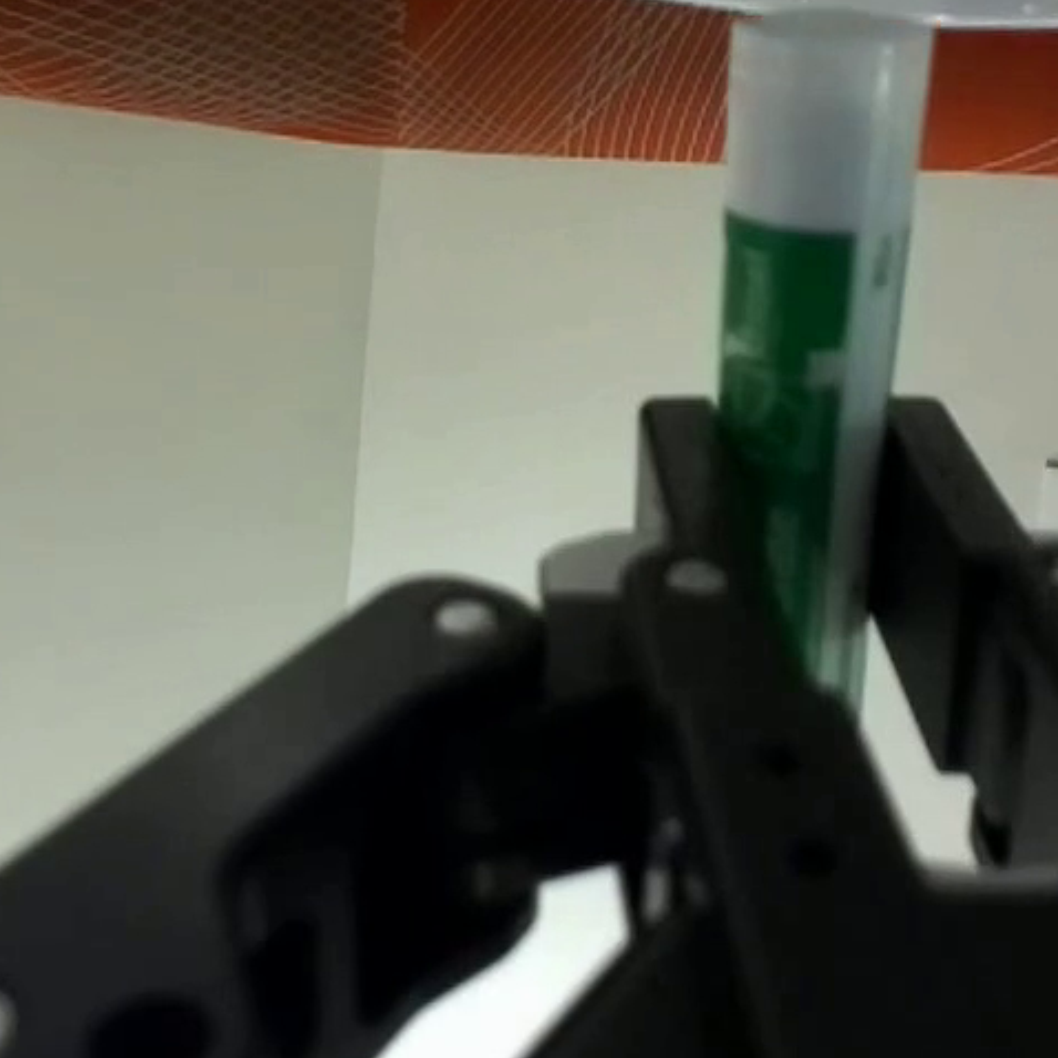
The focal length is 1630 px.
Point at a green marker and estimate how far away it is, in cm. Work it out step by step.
Position in the image: (828, 69)
Opposite edges: (721, 342), (893, 361)
Size in the image = √((893 - 721)² + (361 - 342)²) = 173 px
Physical size ≈ 1.6 cm
Distance = focal length × physical size / size in the image = 1630 × 1.6 / 173 = 15.1 cm
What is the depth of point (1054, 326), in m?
1.24
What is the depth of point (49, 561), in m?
1.39
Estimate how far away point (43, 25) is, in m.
1.11
